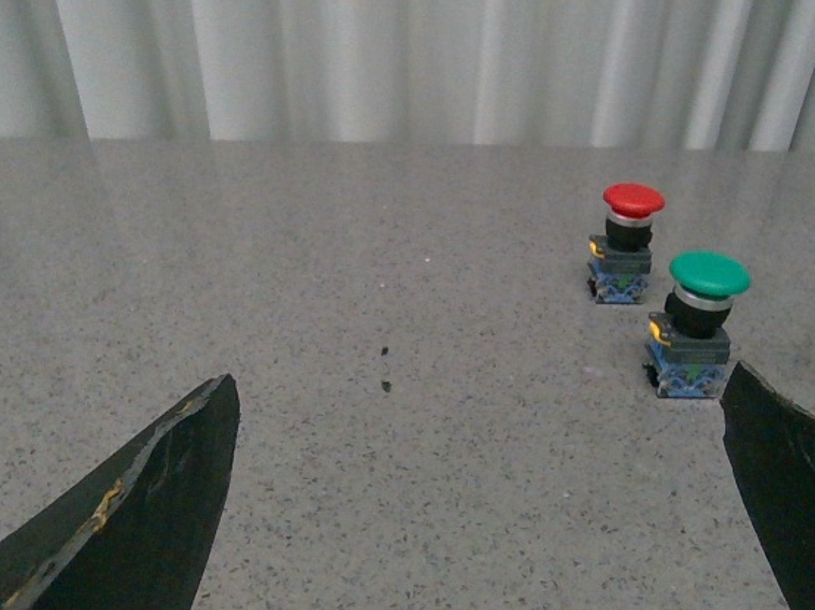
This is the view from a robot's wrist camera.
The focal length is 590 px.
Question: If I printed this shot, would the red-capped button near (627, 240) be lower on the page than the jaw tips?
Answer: no

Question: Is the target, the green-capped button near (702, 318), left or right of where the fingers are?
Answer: right

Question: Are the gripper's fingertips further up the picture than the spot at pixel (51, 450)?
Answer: yes

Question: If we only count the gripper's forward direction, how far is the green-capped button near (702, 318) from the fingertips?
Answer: 16.4 centimeters

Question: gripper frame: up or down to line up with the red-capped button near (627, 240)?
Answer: down

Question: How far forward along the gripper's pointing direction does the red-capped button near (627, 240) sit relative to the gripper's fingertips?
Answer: 25.6 centimeters

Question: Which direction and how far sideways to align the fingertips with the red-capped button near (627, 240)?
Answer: right 12.7 centimeters

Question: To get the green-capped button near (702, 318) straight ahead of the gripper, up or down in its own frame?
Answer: down

